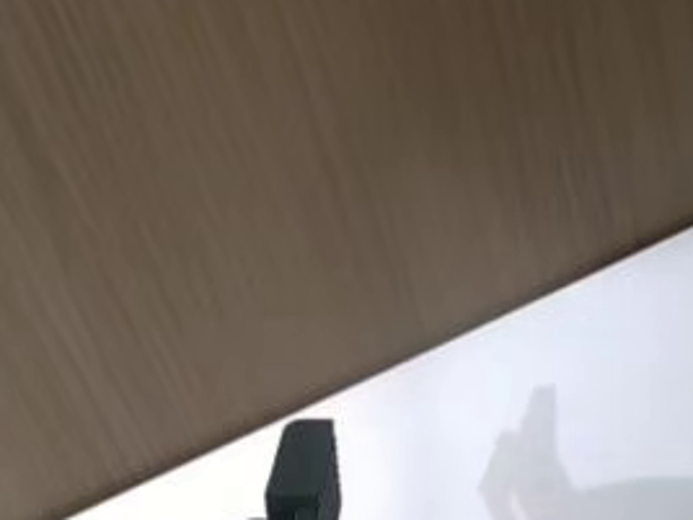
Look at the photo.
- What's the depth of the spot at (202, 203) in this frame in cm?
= 36.9
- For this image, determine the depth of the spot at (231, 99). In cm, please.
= 35.6
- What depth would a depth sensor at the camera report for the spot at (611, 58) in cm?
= 39.6
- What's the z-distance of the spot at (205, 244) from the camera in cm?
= 37.6
